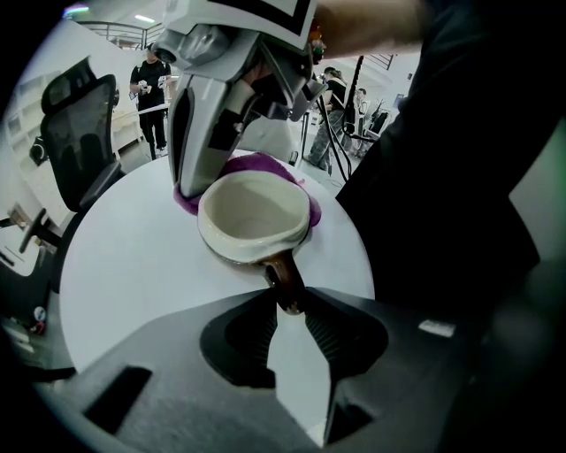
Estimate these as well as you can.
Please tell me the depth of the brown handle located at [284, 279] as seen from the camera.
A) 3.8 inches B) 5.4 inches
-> A)
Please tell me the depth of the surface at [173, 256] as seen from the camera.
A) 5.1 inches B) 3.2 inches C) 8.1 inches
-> A)
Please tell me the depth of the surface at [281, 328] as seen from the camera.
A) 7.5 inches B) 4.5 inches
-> B)
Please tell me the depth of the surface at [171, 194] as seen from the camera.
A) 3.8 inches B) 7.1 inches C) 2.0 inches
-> B)
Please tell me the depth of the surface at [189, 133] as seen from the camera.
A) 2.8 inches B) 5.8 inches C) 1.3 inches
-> A)
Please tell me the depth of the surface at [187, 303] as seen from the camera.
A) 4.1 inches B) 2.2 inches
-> A)
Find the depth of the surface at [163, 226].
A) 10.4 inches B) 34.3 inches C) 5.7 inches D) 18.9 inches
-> C)
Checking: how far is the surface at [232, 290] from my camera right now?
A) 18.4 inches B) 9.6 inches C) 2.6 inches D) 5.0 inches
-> D)
